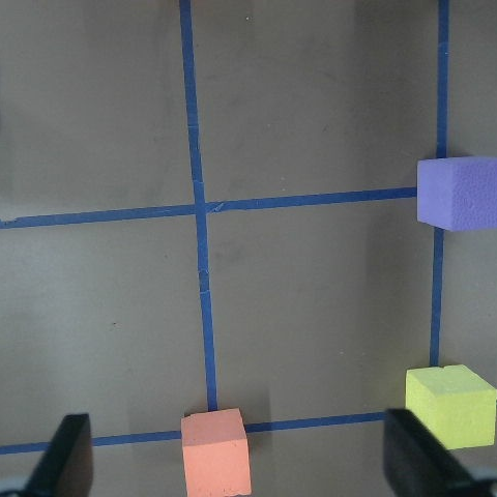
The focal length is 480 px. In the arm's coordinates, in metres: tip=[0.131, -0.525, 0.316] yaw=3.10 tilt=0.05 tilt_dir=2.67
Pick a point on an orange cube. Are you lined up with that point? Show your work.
Orange cube: at (215, 452)
Spot straight below the gripper: (197, 265)
Offset right in the image ≈ 0.010 m
Offset up in the image ≈ -0.169 m
Image right, in the arm's axes = (cos(yaw), sin(yaw)) = (cos(3.10), sin(3.10)) = (-0.999, 0.042)
Image up, in the arm's axes = (-sin(yaw), cos(yaw)) = (-0.042, -0.999)
Move = offset right × image right + offset up × image up = 0.010 × (-0.999, 0.042) + (-0.169) × (-0.042, -0.999) = (-0.003, 0.169) m
Target = tip + move = (0.131, -0.525) + (-0.003, 0.169) = (0.128, -0.356) m
Distance to move = √((-0.003)² + 0.169²) = 0.169 m
Lined up (within 0.02 m)? 0.169 ≥ 0.02, so no
